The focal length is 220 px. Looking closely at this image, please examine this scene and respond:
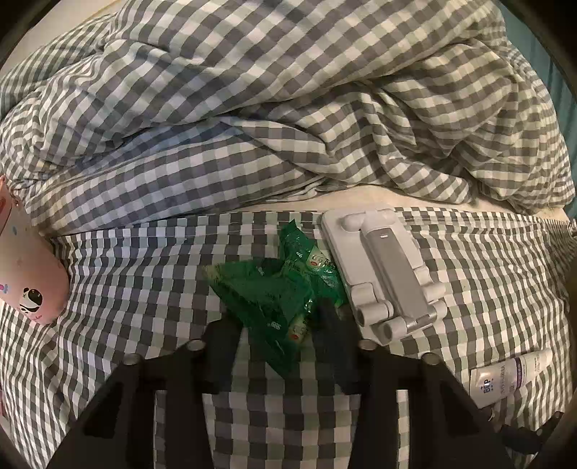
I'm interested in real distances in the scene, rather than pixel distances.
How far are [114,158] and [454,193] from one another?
0.332 m

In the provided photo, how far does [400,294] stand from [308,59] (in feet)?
0.524

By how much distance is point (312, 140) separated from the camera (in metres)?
0.156

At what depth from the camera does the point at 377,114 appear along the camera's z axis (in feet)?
0.494

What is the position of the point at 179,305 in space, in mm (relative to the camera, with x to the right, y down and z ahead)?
(-66, 38, 131)

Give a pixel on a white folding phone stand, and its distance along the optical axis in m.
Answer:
(382, 277), 0.126 m

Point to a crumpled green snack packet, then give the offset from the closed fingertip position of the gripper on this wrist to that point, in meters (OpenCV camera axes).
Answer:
(273, 284), offset (-0.003, -0.016, -0.020)

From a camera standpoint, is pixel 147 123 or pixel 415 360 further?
pixel 147 123

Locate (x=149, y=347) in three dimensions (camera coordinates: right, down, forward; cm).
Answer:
(-8.2, 6.3, 11.2)

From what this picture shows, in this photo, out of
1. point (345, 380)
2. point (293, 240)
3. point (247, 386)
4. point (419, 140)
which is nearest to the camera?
point (345, 380)

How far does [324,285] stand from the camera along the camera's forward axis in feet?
0.423

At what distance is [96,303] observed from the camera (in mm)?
134

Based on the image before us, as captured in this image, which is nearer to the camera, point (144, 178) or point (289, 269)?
point (289, 269)

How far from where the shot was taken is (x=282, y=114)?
144mm

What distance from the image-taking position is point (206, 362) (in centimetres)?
7.0

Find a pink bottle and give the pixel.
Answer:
[25,277]

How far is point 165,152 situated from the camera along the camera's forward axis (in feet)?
0.477

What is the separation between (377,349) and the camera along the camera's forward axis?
7.3 centimetres

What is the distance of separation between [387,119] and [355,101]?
1.35 inches

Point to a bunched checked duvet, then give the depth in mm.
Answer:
(288, 108), 140 mm

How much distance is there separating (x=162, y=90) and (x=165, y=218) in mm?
106
